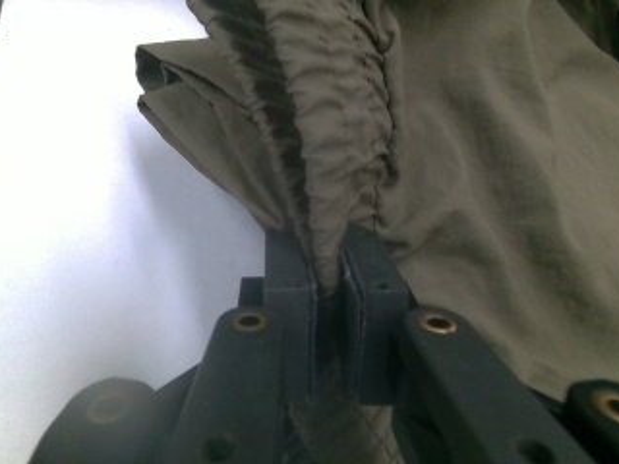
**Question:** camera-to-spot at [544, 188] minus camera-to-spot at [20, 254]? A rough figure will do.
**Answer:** About 1 inch.

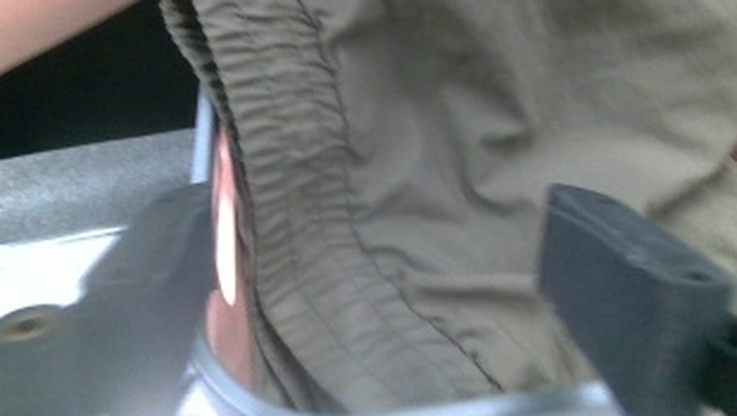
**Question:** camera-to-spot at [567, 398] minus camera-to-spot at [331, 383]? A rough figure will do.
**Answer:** About -3 inches.

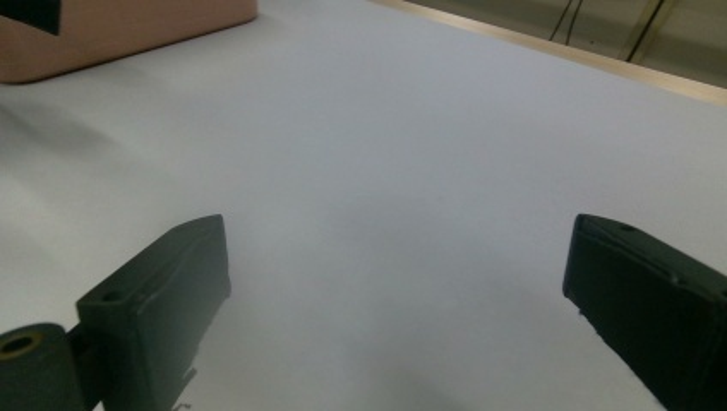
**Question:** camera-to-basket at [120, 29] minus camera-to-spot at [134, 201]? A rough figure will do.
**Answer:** About 4 inches.

